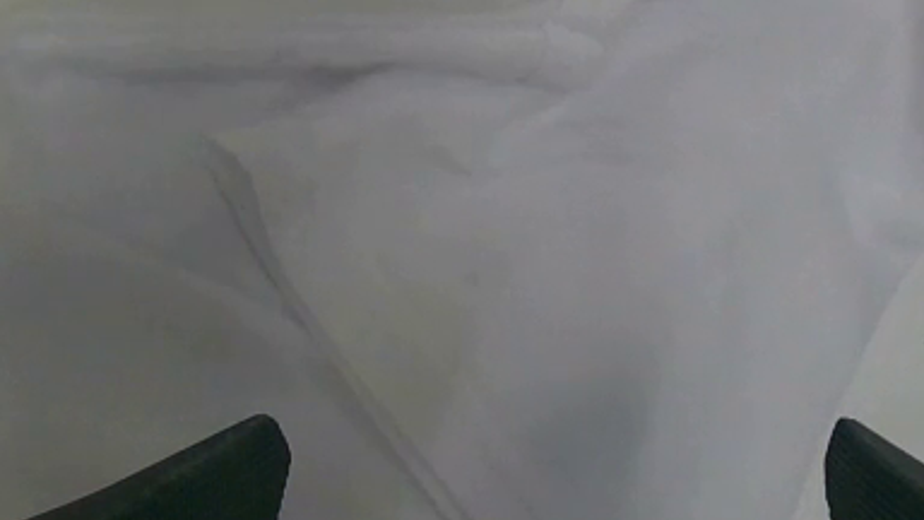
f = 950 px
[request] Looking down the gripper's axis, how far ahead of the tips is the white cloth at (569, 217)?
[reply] 10.0cm
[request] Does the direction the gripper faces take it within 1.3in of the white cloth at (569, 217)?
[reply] nope
